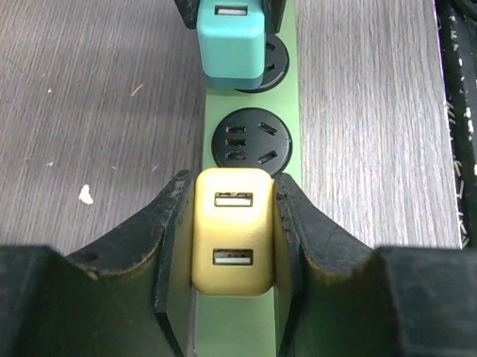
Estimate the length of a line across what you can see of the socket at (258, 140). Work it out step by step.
Real size ≈ 3.5 cm
Edges: (214, 133), (291, 146)
Apparent size = √((291 - 214)² + (146 - 133)²) = 78 px
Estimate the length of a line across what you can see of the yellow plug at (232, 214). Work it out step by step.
Real size ≈ 3.9 cm
Edges: (232, 169), (232, 296)
Apparent size = 296 - 169 = 127 px
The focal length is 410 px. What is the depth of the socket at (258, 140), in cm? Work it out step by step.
Depth = focal length × real size / apparent size = 410 × 3.5 / 78 = 18.4 cm
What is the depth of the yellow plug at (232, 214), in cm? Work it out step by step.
Depth = focal length × real size / apparent size = 410 × 3.9 / 127 = 12.6 cm
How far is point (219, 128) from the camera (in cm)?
18.7
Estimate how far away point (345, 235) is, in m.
0.09
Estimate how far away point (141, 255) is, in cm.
7.5
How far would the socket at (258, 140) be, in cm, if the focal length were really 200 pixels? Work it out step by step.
Depth = focal length × real size / apparent size = 200 × 3.5 / 78 = 9.0 cm
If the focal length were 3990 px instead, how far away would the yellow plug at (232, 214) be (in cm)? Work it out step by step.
Depth = focal length × real size / apparent size = 3990 × 3.9 / 127 = 122.5 cm
